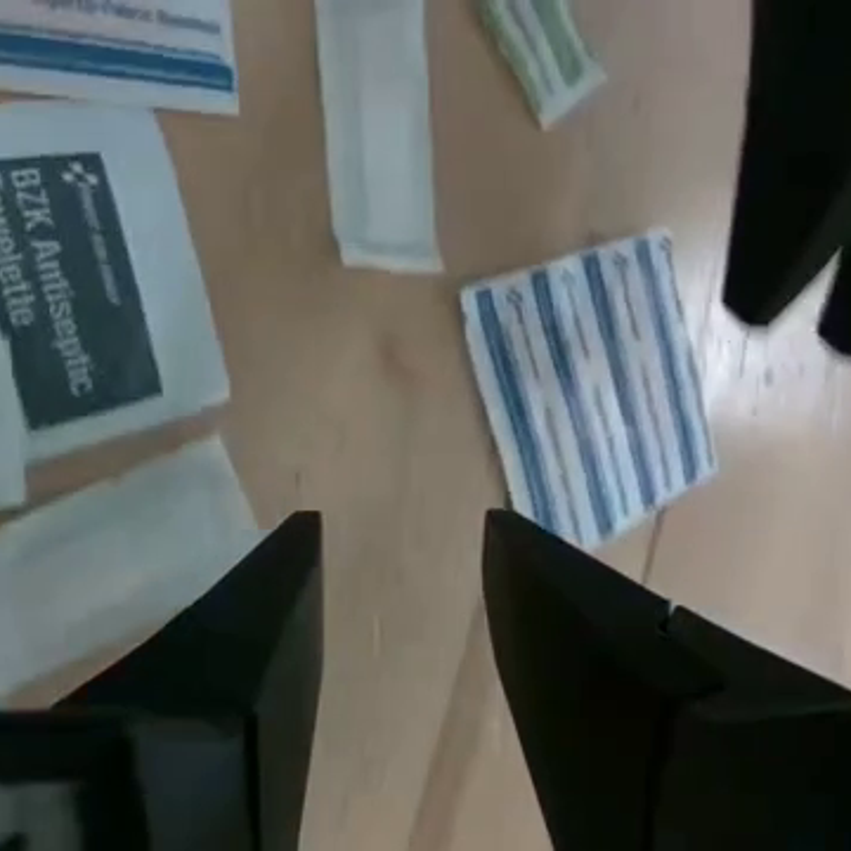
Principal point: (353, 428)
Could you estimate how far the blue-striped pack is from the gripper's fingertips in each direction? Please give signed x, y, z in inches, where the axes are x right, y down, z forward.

(1.6, -1.1, 2.1)

